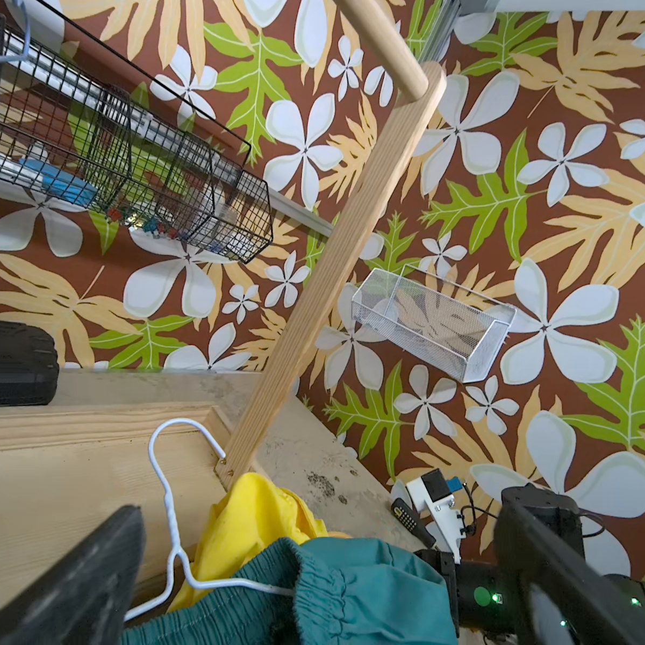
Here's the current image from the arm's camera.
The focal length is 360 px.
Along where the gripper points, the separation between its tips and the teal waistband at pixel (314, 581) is 75 millimetres.
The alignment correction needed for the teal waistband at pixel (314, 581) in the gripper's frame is 7 millimetres to the left and 159 millimetres down.
